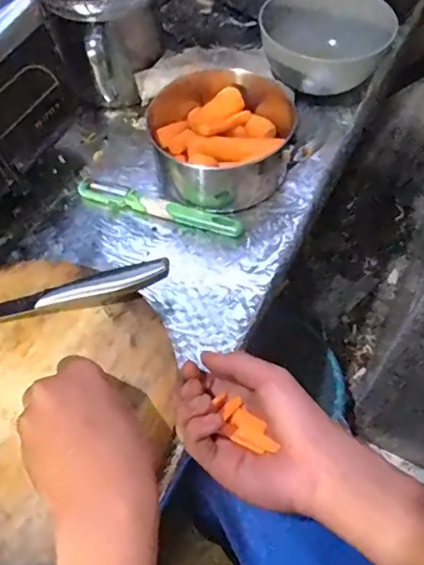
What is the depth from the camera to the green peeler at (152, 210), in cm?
50.9
